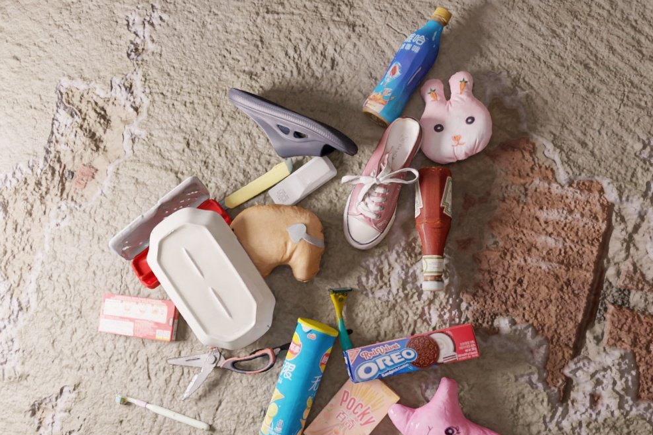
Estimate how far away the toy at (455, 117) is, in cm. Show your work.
Endpoints: (456, 72), (456, 161)
Physical size ≈ 15.2 cm
Size in pixels = 161 - 72 = 89 px
Focal length ≈ 610 px
Distance from the camera = focal length * physical size / size in pixels = 610 * 15.2 / 89 = 104.2 cm
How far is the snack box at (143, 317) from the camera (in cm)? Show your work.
Endpoints: (99, 313), (177, 323)
Physical size ≈ 14.8 cm
Size in pixels = sqrt((177 - 99)^2 + (323 - 313)^2) = 79 px
Distance from the camera = focal length * physical size / size in pixels = 610 * 14.8 / 79 = 114.3 cm
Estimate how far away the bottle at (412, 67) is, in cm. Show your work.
Endpoints: (446, 9), (374, 121)
Physical size ≈ 23.1 cm
Size in pixels = sqrt((446 - 374)^2 + (121 - 9)^2) = 133 px
Distance from the camera = focal length * physical size / size in pixels = 610 * 23.1 / 133 = 105.9 cm
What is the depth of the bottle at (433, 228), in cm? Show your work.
Endpoints: (434, 166), (434, 291)
Physical size ≈ 20.9 cm
Size in pixels = 291 - 166 = 125 px
Distance from the camera = focal length * physical size / size in pixels = 610 * 20.9 / 125 = 102.0 cm
